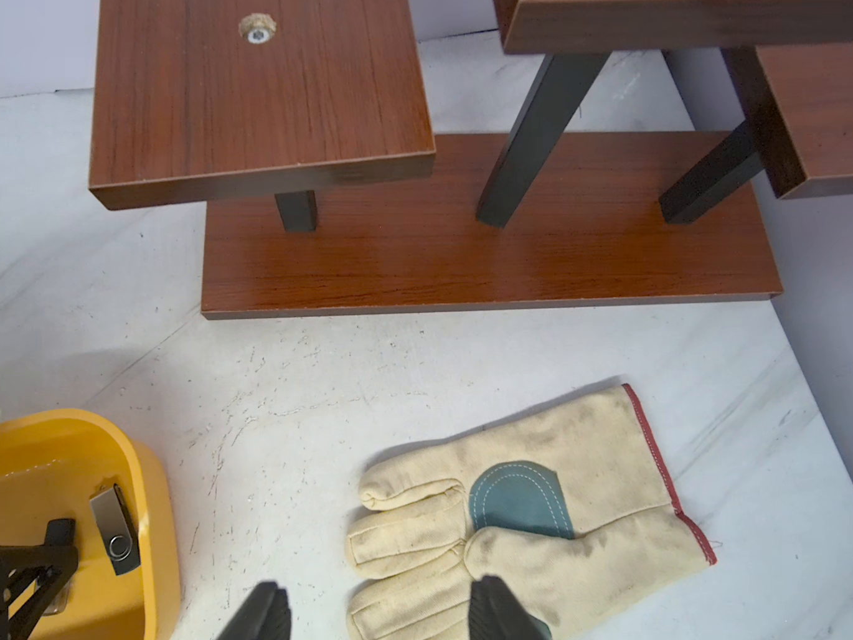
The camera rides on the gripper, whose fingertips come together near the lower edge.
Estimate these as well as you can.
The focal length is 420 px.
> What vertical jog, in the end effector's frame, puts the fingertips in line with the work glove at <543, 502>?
down: 12.8 cm
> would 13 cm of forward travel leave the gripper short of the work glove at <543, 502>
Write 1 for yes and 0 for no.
1
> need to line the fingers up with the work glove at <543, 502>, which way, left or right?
right
